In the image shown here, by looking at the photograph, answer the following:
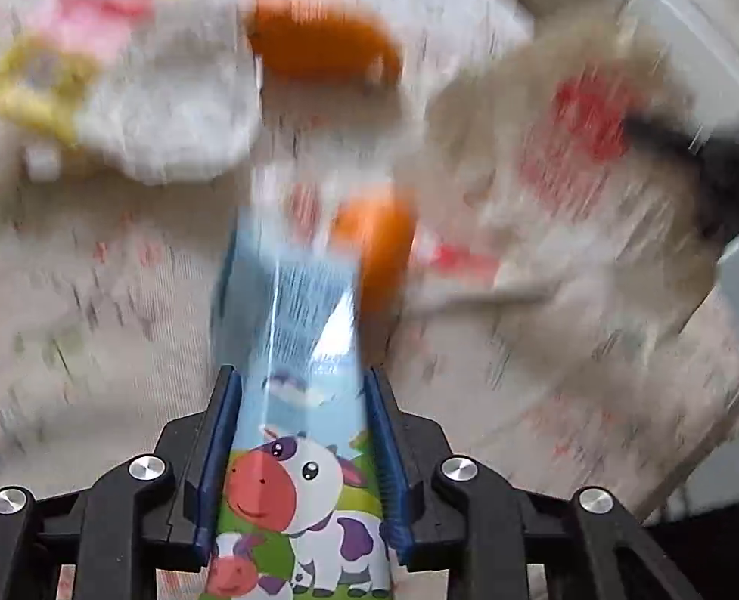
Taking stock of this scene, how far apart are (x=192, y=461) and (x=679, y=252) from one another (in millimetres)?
203

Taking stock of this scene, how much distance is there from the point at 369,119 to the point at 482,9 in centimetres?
25.7

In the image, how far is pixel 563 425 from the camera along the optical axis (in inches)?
7.99

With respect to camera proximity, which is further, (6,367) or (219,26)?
(219,26)

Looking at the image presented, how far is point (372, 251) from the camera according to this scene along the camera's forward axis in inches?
6.98

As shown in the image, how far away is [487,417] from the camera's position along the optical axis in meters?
0.192

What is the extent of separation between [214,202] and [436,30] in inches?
10.25

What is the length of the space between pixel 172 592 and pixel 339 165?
7.97 inches

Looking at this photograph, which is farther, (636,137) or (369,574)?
(636,137)

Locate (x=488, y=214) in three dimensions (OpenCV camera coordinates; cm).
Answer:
(5.2, -3.6, 19.6)

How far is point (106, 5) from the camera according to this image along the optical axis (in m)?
0.175

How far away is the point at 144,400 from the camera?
0.480 ft

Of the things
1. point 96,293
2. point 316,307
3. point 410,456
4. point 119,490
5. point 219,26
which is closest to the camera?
point 119,490

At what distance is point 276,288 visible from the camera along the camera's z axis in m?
0.120

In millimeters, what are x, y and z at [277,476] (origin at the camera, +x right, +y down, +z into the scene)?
(-17, 36, 89)

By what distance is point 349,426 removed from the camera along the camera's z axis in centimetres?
10.1

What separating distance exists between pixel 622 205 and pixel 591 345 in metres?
0.081

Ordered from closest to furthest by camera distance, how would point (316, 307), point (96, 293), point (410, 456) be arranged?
point (410, 456)
point (316, 307)
point (96, 293)

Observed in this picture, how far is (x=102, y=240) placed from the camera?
16.6cm

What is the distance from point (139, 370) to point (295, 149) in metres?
0.134

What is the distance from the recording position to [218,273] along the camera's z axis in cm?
17.9

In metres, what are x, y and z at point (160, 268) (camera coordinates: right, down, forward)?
(-0.082, -0.012, 0.171)

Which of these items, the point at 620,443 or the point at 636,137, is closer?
the point at 636,137
